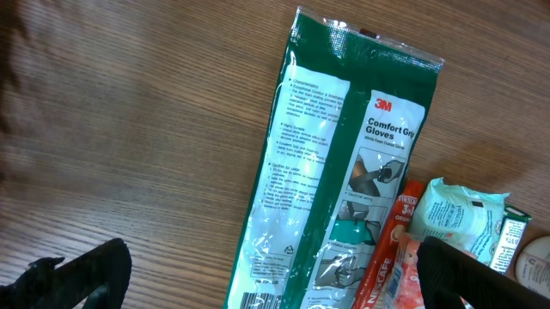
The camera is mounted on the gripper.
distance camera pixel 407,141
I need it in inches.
Approximately 9.5 inches

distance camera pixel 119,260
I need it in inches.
Approximately 3.3 inches

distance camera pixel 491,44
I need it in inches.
Approximately 9.9 inches

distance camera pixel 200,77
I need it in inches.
Approximately 8.8 inches

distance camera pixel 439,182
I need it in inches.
Approximately 9.6 inches

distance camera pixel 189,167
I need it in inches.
Approximately 9.2 inches

